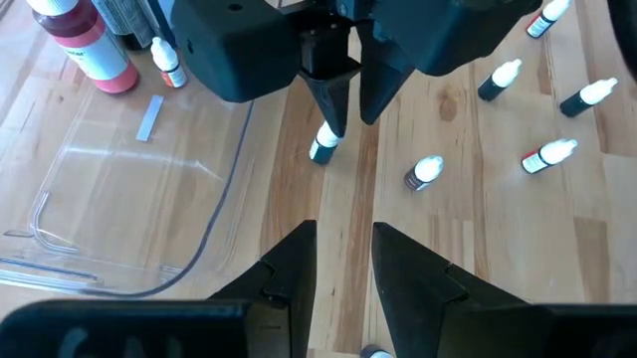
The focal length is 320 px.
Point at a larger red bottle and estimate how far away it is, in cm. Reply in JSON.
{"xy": [70, 19], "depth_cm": 21.4}
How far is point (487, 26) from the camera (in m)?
0.114
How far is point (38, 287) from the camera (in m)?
0.224
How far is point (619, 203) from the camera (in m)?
0.296
